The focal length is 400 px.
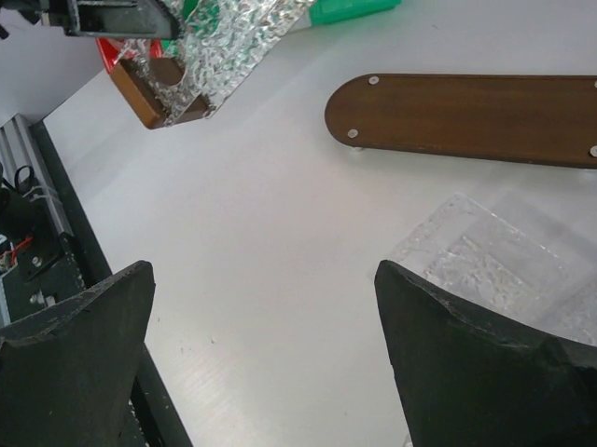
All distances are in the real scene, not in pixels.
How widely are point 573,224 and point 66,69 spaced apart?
33.79 inches

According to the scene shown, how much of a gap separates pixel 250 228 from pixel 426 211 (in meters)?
0.195

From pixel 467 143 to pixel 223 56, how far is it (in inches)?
9.88

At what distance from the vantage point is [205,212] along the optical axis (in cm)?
50.4

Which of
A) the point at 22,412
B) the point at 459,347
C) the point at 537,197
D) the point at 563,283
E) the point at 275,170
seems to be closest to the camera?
the point at 22,412

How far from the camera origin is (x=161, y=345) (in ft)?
1.439

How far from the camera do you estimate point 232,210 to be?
492 millimetres

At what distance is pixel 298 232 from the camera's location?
0.451 m

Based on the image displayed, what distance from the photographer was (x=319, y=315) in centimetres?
40.2

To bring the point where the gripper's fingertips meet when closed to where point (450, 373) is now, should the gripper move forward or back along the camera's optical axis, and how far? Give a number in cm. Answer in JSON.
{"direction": "back", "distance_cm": 5.6}

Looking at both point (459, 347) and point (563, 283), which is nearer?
point (459, 347)

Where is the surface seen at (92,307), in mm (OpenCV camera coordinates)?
(-50, 20, 94)

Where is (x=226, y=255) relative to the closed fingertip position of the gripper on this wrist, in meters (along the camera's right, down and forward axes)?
(-0.072, 0.021, 0.316)

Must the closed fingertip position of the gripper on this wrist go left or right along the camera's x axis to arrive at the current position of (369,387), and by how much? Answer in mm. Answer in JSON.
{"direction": "right", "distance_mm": 75}

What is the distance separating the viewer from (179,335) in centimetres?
43.8

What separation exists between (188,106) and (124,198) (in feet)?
0.968

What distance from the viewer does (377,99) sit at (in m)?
0.465

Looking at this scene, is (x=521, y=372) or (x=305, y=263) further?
(x=305, y=263)

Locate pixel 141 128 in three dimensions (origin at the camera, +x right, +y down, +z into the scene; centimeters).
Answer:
(-24.9, -15.0, 62.0)

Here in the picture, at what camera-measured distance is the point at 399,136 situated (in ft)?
1.429

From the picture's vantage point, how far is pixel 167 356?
0.432m

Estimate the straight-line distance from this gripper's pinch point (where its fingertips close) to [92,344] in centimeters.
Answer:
6.8

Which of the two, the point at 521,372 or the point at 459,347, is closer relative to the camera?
the point at 521,372

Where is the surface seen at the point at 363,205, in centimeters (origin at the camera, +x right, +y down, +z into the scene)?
(6.9, -2.0, 44.1)

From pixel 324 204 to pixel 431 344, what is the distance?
0.358 metres

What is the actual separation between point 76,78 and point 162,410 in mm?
690

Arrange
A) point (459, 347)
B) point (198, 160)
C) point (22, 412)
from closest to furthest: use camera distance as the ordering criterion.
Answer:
point (22, 412) < point (459, 347) < point (198, 160)
